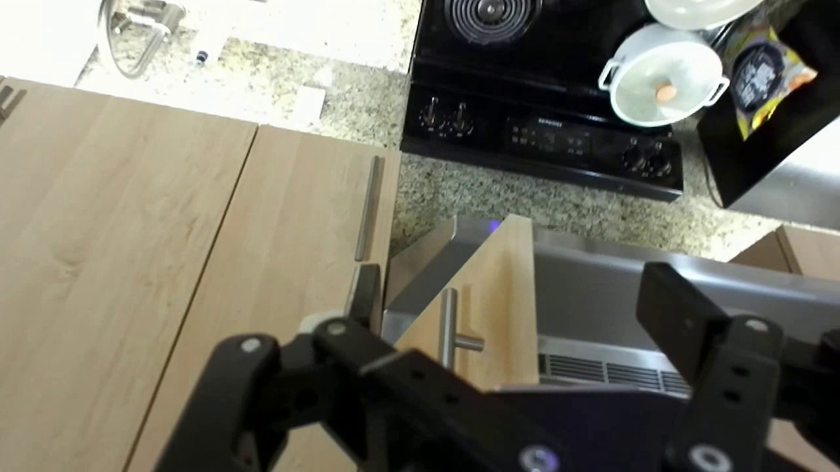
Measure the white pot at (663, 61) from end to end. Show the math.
Actual span: about 23.4 cm
Opposite edges: (638, 31), (682, 118)
Span in pixels = sqrt((682 - 638)^2 + (118 - 31)^2) = 97 px
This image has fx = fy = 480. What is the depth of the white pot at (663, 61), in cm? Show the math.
Distance = focal length * actual span / span in pixels = 480 * 23.4 / 97 = 115.8 cm
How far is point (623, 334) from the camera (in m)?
0.710
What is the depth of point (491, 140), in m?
1.186
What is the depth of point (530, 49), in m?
1.191
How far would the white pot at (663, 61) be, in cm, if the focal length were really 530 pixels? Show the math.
Distance = focal length * actual span / span in pixels = 530 * 23.4 / 97 = 127.9 cm
